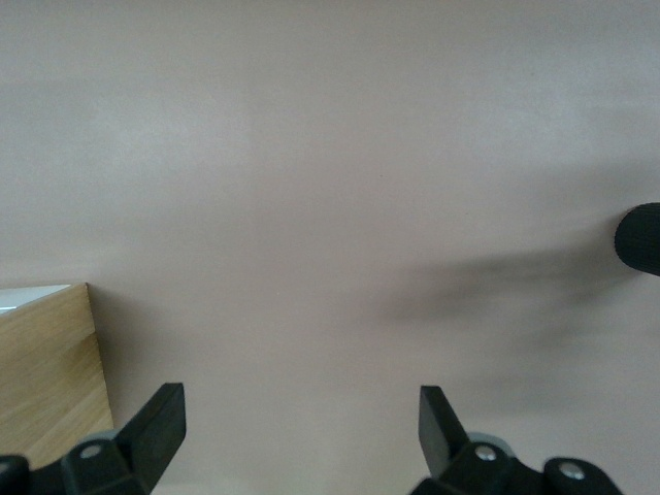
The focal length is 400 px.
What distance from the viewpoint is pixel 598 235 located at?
559 mm

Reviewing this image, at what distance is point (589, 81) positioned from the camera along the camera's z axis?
0.523 metres

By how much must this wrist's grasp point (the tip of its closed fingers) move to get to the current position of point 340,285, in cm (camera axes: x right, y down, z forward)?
(2.3, -0.8, 41.0)

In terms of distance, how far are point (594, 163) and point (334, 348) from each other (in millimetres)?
446

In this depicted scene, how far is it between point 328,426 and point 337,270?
248mm

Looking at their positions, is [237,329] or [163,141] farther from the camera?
[237,329]

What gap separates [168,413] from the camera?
0.442 feet

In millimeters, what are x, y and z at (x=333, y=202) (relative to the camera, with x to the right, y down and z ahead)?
(1, -64, 553)

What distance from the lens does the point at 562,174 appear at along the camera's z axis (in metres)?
0.545

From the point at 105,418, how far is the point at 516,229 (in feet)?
2.185

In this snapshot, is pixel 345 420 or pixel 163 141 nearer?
pixel 163 141

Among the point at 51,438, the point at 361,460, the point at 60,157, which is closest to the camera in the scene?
the point at 51,438

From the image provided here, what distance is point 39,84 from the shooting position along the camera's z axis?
1.725 feet

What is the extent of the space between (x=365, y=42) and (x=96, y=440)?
51.7 centimetres

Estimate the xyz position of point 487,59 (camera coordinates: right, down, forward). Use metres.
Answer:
(0.202, -0.249, 0.518)

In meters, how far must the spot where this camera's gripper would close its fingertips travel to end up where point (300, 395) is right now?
0.472

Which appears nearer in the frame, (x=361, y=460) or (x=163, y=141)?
(x=163, y=141)

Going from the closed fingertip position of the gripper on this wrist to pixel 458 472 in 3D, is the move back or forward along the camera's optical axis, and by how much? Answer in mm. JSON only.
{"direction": "back", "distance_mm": 67}

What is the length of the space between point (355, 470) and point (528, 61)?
2.121ft

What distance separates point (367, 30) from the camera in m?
0.513

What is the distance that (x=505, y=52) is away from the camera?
51.7 centimetres

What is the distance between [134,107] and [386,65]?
0.340 m

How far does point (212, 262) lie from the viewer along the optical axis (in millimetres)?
569

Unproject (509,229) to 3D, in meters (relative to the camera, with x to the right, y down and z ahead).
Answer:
(0.249, -0.028, 0.559)

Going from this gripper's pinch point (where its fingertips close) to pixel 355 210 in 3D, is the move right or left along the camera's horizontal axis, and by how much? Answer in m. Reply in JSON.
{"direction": "right", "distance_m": 0.042}

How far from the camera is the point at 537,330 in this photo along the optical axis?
23.02 inches

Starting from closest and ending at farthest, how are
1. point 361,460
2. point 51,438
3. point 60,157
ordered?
point 51,438 → point 60,157 → point 361,460
